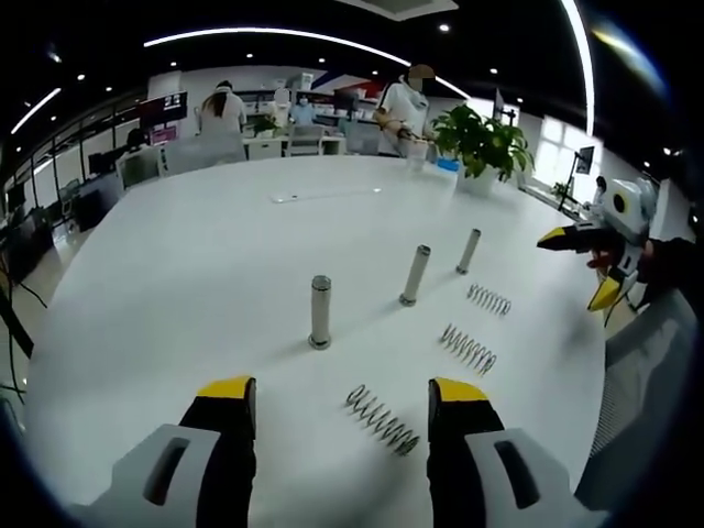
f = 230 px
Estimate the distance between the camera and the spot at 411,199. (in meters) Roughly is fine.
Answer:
Looks like 0.51 m.
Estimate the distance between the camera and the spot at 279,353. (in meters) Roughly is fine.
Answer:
Looks like 0.16 m.
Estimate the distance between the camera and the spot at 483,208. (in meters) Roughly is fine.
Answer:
Looks like 0.57 m.
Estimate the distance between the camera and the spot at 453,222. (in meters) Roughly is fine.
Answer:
Looks like 0.42 m.
